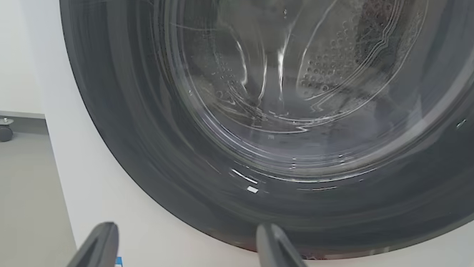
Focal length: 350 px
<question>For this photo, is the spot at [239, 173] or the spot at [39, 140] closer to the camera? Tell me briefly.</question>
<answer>I'd say the spot at [239, 173].</answer>
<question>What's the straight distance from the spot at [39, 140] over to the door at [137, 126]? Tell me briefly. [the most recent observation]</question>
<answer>Around 29.5 in.</answer>
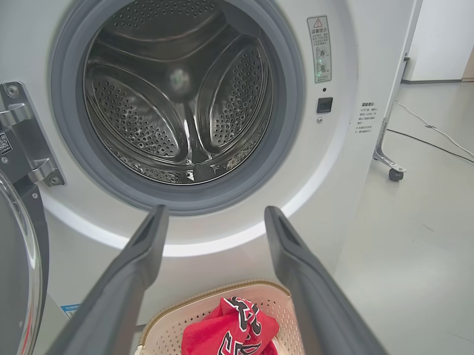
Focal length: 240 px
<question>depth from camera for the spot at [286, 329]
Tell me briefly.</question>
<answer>About 18.0 in from the camera.</answer>
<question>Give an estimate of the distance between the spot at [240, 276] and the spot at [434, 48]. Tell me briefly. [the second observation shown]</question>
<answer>Best guess: 145.3 in.</answer>
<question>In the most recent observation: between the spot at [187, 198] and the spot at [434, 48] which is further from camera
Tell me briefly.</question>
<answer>That would be the spot at [434, 48].</answer>
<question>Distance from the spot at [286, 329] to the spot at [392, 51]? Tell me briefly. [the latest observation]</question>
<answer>approx 18.7 in</answer>
